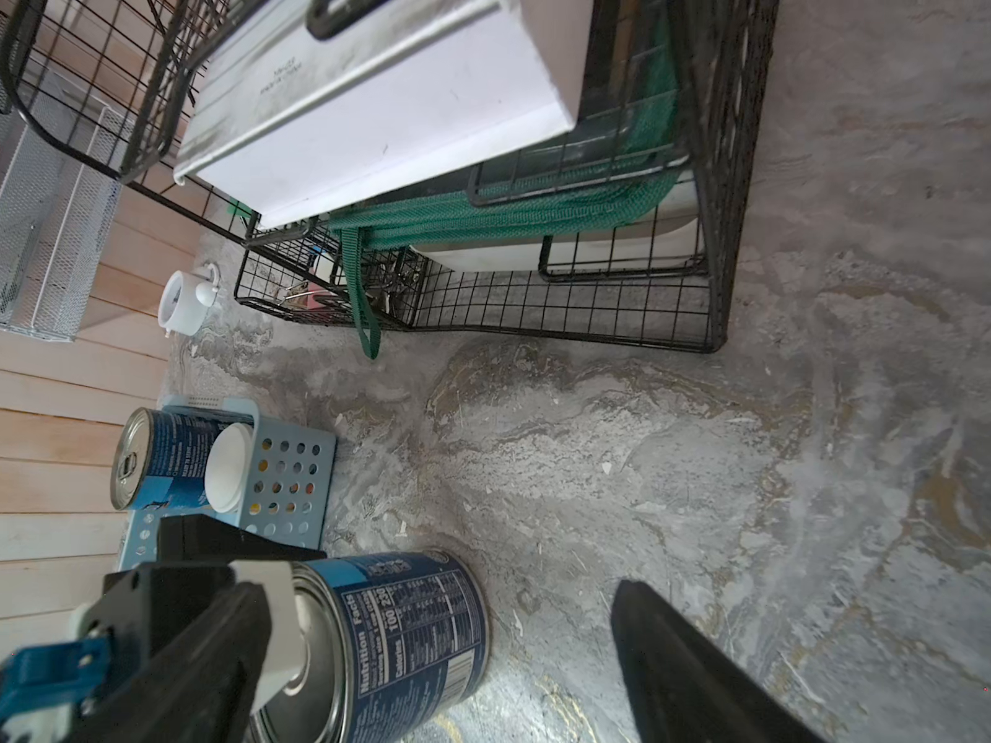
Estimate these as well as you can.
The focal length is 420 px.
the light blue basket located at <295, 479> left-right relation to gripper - left
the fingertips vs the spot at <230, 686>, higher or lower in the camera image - higher
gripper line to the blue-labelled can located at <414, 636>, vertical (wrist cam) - down by 11.5 cm
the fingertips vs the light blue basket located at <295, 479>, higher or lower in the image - lower
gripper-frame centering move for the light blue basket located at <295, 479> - left by 12.5 cm / down by 14.3 cm
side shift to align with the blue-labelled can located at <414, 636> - left by 1.5 cm
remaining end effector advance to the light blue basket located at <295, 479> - 20.5 cm
